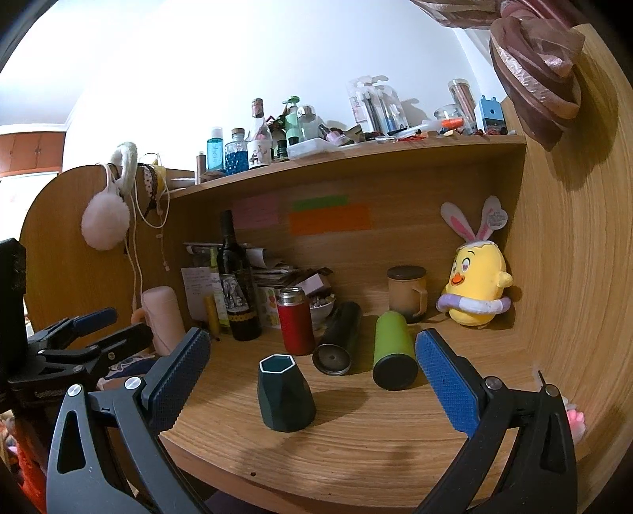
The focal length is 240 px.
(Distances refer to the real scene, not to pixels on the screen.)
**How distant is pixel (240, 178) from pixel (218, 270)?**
20.8 cm

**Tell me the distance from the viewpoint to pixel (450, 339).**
40.0 cm

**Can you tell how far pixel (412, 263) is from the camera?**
55.4 cm

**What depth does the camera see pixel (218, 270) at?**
50.5 cm

